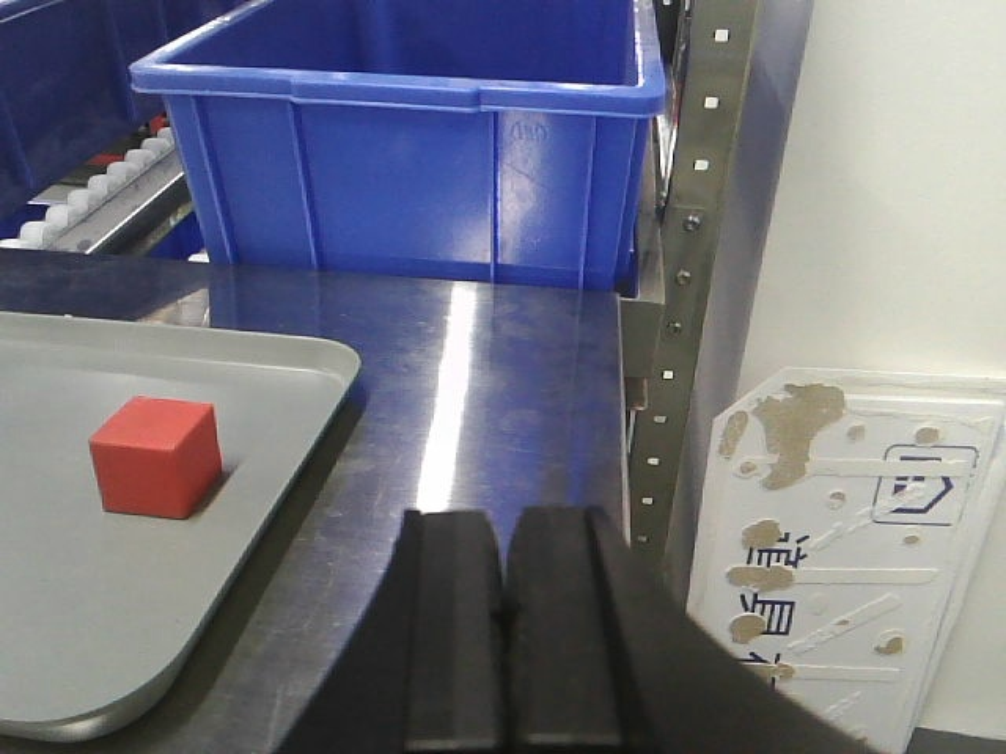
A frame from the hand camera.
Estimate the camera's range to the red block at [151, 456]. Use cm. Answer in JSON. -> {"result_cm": 28.9}
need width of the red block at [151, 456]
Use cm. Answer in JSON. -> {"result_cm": 5.1}
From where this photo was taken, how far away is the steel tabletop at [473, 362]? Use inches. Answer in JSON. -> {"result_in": 16.8}
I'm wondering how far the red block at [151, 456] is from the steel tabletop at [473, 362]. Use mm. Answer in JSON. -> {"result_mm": 182}
